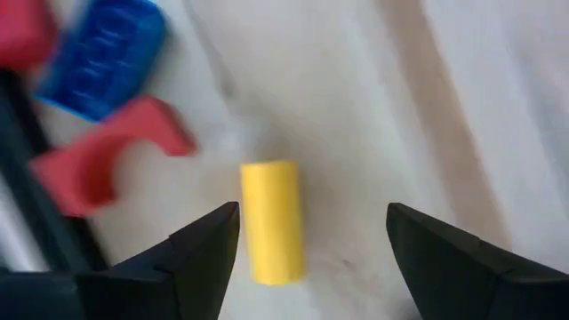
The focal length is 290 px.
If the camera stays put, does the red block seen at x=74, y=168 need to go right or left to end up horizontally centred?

right

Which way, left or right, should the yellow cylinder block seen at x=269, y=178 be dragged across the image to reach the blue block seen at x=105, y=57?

left

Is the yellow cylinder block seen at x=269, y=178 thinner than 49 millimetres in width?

yes

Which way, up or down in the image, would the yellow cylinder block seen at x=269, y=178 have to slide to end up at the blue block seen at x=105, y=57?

up

